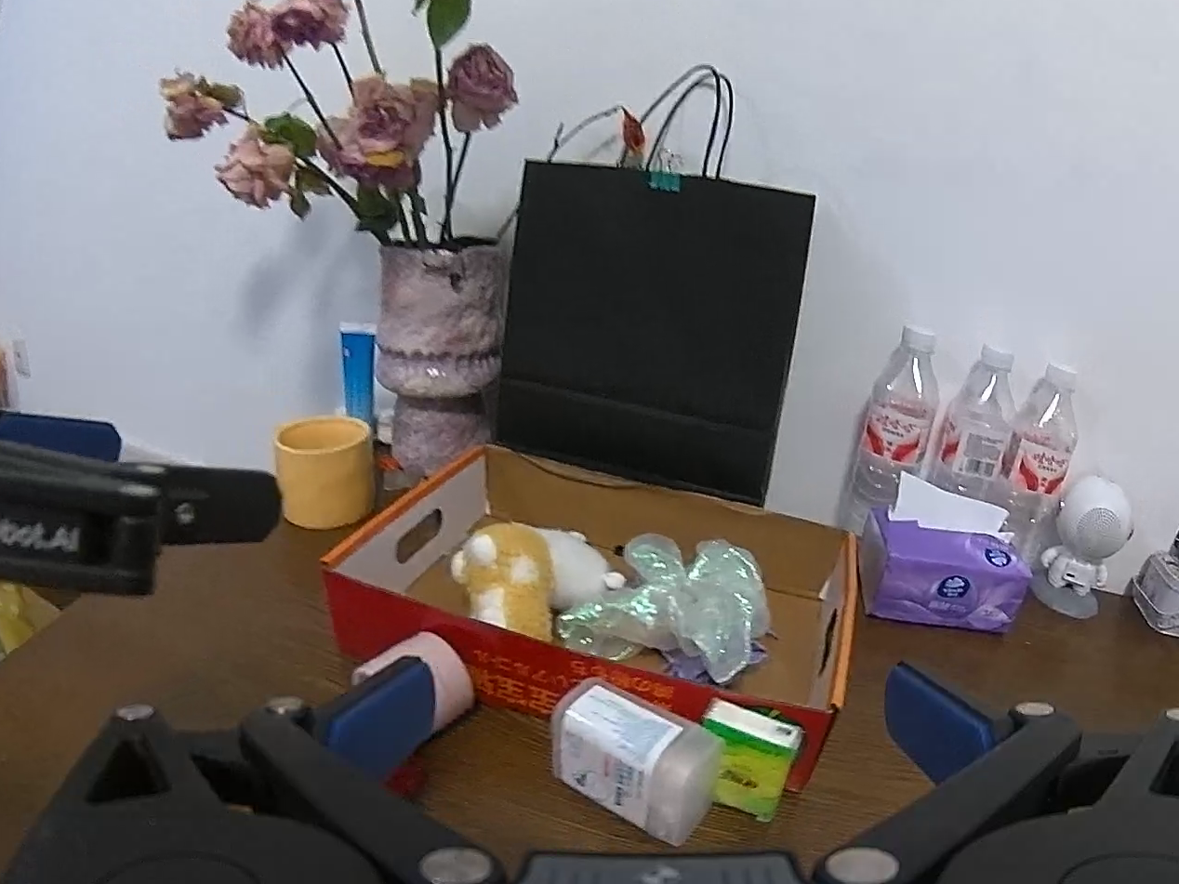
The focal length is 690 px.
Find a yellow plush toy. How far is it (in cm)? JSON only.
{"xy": [503, 566], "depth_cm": 43.9}
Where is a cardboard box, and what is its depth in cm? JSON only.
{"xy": [374, 612], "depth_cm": 41.1}
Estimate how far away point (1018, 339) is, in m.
0.599
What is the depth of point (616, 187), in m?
0.533
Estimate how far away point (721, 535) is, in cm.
57.9
